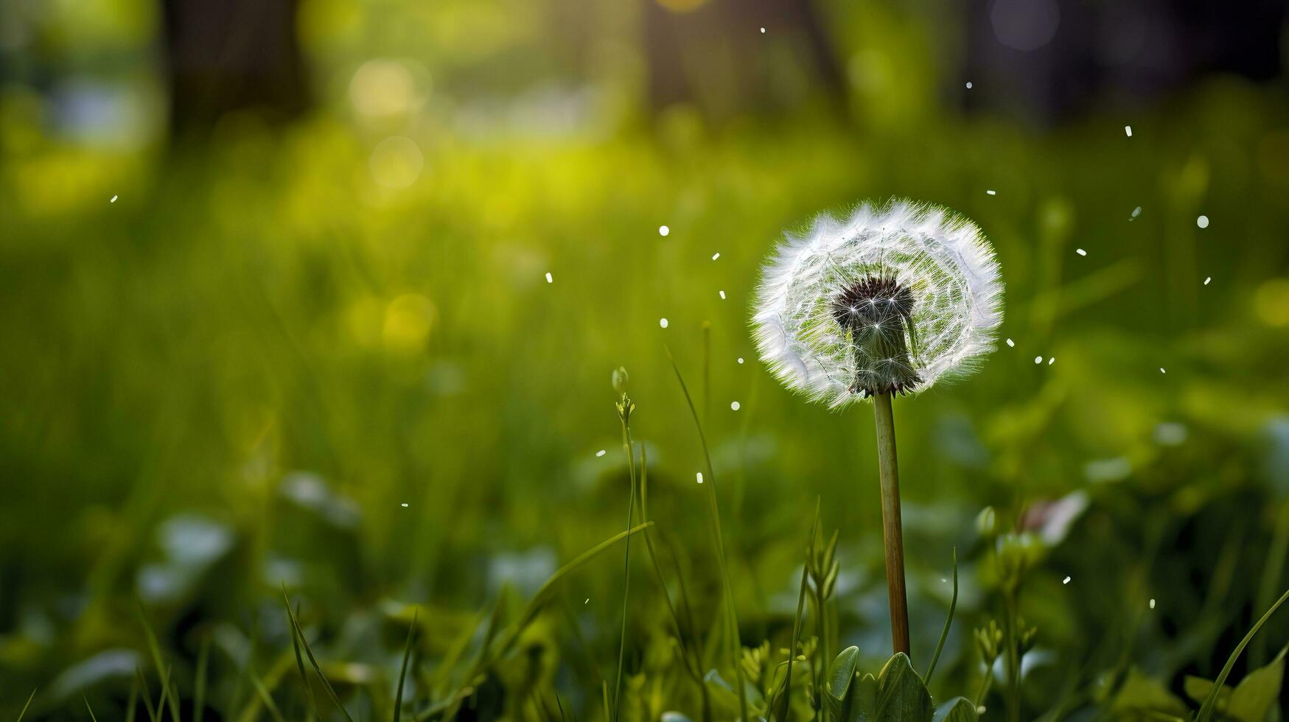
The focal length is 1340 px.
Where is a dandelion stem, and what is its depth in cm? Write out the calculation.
Location: (891, 520)
Edge pixels: (883, 393), (901, 651)
Span in pixels = √((901 − 883)² + (651 − 393)²) = 259 px
Physical span ≈ 4.6 cm
Depth = focal length × physical span / span in pixels = 1340 × 4.6 / 259 = 23.8 cm
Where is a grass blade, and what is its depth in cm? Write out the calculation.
Location: (946, 625)
Edge pixels: (929, 684), (956, 547)
Span in pixels = √((956 − 929)² + (684 − 547)²) = 140 px
Physical span ≈ 2.6 cm
Depth = focal length × physical span / span in pixels = 1340 × 2.6 / 140 = 24.9 cm
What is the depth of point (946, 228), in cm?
26.0
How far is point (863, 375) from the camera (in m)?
0.24
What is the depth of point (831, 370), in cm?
25.3
